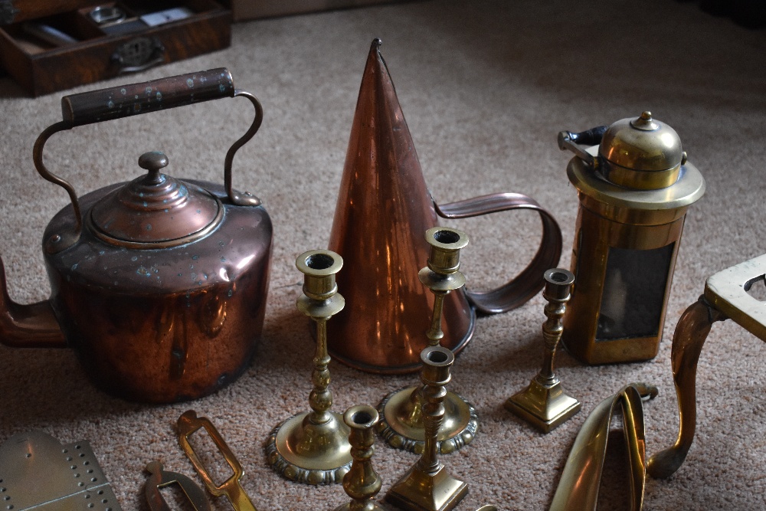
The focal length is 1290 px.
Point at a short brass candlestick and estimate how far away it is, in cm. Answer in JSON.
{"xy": [319, 425], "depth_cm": 122.6}
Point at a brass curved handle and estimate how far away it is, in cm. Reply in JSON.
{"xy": [138, 106], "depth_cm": 120.8}
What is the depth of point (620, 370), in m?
1.362
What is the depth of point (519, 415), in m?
1.299
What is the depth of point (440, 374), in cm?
109.2
